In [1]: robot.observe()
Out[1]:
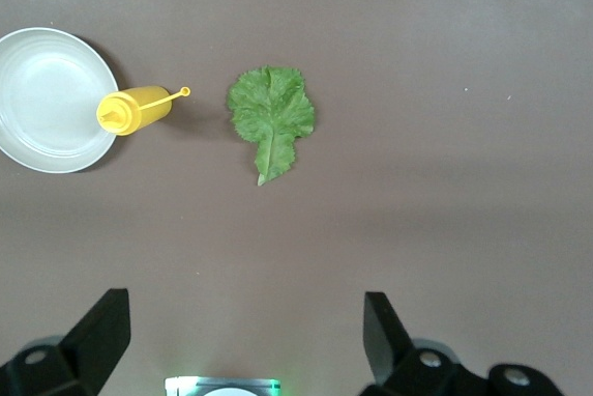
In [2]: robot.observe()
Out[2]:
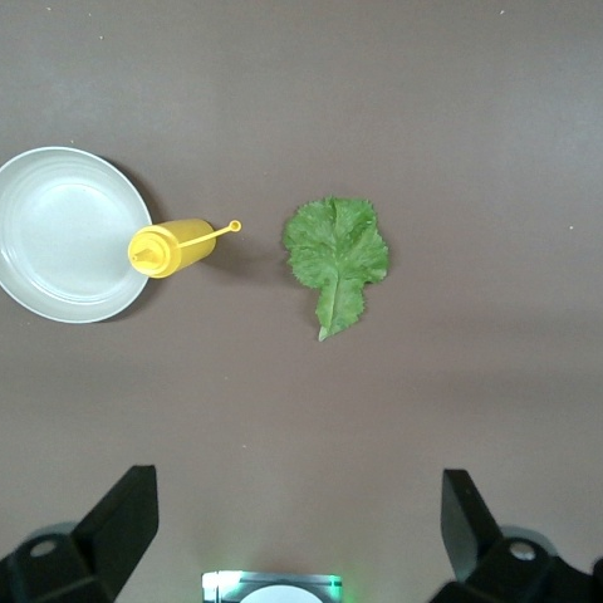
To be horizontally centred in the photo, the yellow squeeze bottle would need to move right.
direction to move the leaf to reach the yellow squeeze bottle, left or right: left
